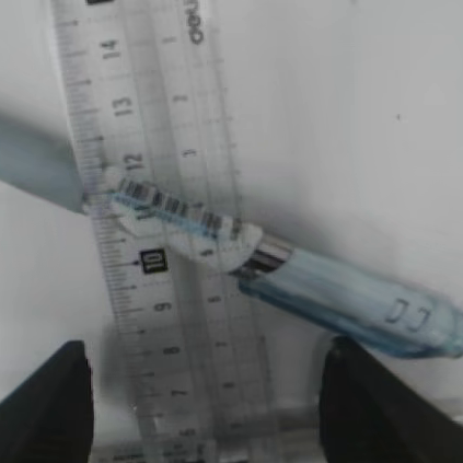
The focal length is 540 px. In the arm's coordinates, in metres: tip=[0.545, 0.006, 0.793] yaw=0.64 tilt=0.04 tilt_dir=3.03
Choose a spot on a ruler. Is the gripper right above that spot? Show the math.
Ruler: at (142, 60)
Going straight down, the gripper lands at: (203, 354)
Offset right in the picture ≈ -0.011 m
Offset up in the picture ≈ 0.063 m
Picture right, in the arm's axes = (cos(yaw), sin(yaw)) = (cos(0.64), sin(0.64)) = (0.802, 0.597)
Picture up, in the arm's axes = (-sin(yaw), cos(yaw)) = (-0.597, 0.802)
Move = offset right × picture right + offset up × picture up = -0.011 × (0.802, 0.597) + 0.063 × (-0.597, 0.802) = (-0.046, 0.044) m
New position = tip + move = (0.545, 0.006) + (-0.046, 0.044) = (0.499, 0.050) m
Distance to move = √((-0.046)² + 0.044²) = 0.064 m
Lined up (within 0.02 m)? 0.064 ≥ 0.02, so no
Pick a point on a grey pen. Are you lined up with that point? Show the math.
Grey pen: at (21, 155)
Going straight down, the gripper lands at: (203, 354)
Offset right in the picture ≈ -0.035 m
Offset up in the picture ≈ 0.046 m
Picture right, in the arm's axes = (cos(yaw), sin(yaw)) = (cos(0.64), sin(0.64)) = (0.802, 0.597)
Picture up, in the arm's axes = (-sin(yaw), cos(yaw)) = (-0.597, 0.802)
Move = offset right × picture right + offset up × picture up = -0.035 × (0.802, 0.597) + 0.046 × (-0.597, 0.802) = (-0.056, 0.016) m
New position = tip + move = (0.545, 0.006) + (-0.056, 0.016) = (0.489, 0.022) m
Distance to move = √((-0.056)² + 0.016²) = 0.058 m
Lined up (within 0.02 m)? 0.058 ≥ 0.02, so no
